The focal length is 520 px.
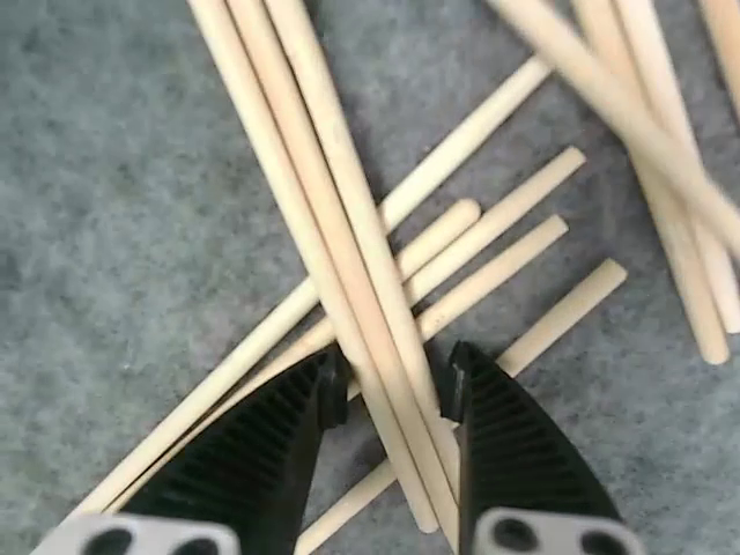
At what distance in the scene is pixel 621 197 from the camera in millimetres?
109

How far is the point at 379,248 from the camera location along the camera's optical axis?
10.9cm

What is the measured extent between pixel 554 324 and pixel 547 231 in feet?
0.078

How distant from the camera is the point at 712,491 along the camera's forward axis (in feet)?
0.483

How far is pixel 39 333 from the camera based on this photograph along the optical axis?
4.73 inches

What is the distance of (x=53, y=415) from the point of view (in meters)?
0.131

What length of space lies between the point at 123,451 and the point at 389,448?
0.227 ft

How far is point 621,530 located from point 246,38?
0.319ft

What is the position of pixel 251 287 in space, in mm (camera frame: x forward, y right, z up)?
(116, -29, -2)

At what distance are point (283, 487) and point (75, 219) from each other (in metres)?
0.070

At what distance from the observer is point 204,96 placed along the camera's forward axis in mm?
98

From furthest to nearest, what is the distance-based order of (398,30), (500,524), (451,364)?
(451,364), (398,30), (500,524)

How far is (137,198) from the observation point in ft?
0.350

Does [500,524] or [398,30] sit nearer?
[500,524]

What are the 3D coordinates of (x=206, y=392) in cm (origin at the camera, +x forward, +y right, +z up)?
(12.5, -4.2, -2.7)

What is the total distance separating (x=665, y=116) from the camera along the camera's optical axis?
0.100 m

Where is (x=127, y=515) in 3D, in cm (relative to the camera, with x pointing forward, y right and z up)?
(7.3, -3.6, -3.3)

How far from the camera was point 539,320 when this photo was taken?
4.77 inches

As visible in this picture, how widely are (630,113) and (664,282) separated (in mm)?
41

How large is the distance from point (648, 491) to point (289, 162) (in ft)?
0.433

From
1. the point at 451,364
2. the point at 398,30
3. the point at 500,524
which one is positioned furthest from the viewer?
the point at 451,364

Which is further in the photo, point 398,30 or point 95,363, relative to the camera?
point 95,363
